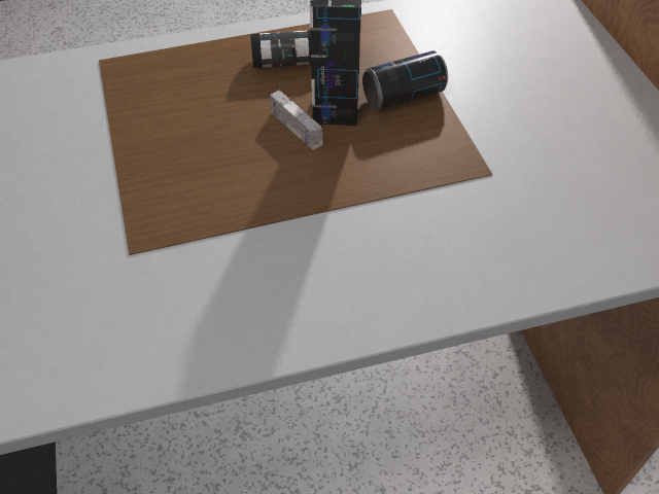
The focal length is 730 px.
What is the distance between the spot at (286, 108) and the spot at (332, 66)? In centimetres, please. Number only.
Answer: 10
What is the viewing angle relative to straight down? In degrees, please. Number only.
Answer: 39
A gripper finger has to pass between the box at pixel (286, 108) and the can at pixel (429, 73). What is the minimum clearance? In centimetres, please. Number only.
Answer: 11
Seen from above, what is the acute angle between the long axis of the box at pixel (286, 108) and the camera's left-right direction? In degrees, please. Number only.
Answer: 52
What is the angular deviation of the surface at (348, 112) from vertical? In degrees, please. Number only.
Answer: 0
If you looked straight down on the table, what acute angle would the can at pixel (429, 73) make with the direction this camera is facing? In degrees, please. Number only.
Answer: 67
